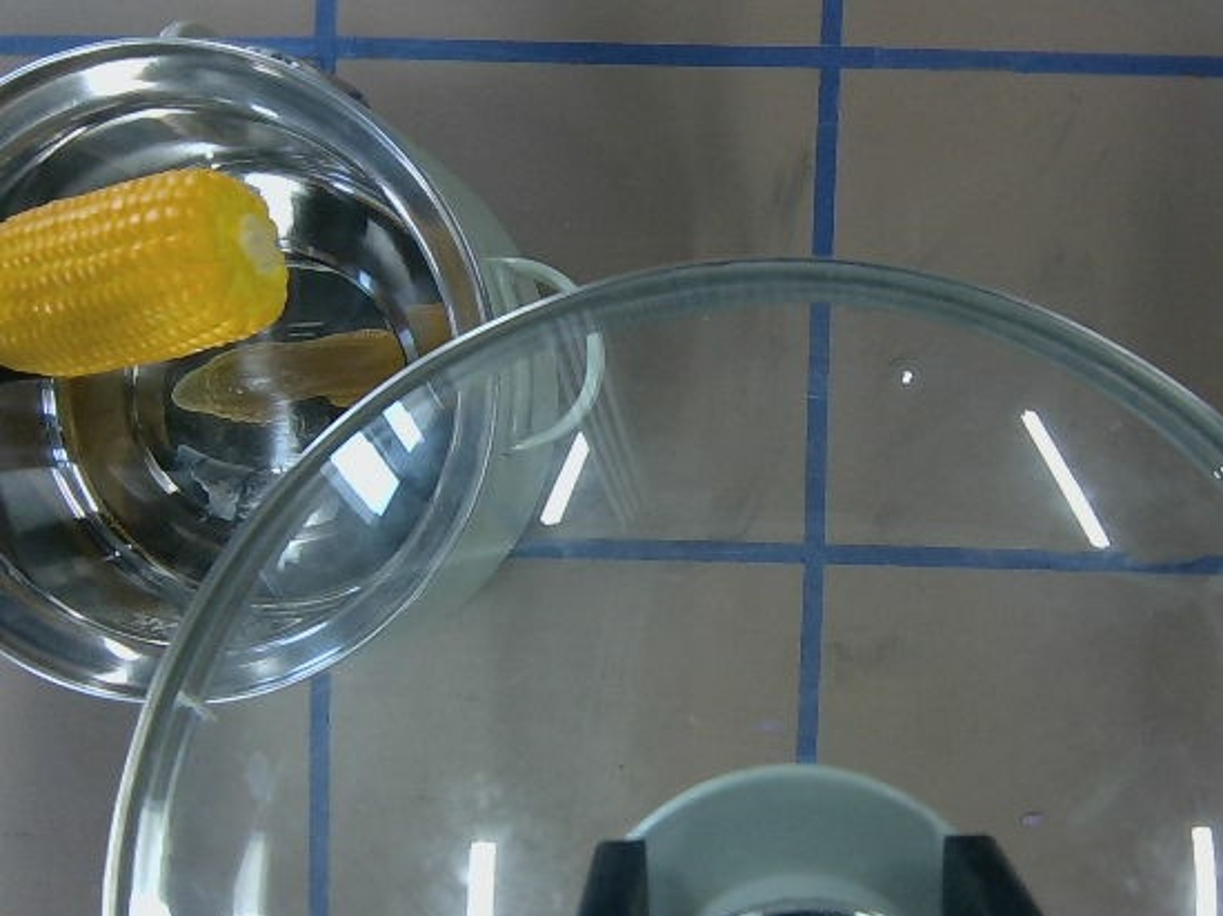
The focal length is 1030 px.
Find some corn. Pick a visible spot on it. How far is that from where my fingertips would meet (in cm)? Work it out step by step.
Where the fingertips would meet: pixel (794, 895), depth ~ 16.0 cm
Corn: pixel (150, 270), depth ~ 31.9 cm
Ahead = object depth - fingertip depth = 31.9 - 16.0 = 15.9 cm
Right of the fingertips ~ -19.0 cm
Down from the fingertips ~ -13.5 cm
Distance = sqrt(ahead**2 + right**2 + down**2) = sqrt(15.9**2 + (-19.0)**2 + (-13.5)**2) = 28.2 cm
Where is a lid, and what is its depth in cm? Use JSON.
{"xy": [877, 525], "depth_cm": 50.2}
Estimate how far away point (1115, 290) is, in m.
0.494
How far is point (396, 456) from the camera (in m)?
0.209
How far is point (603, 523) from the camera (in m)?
0.500
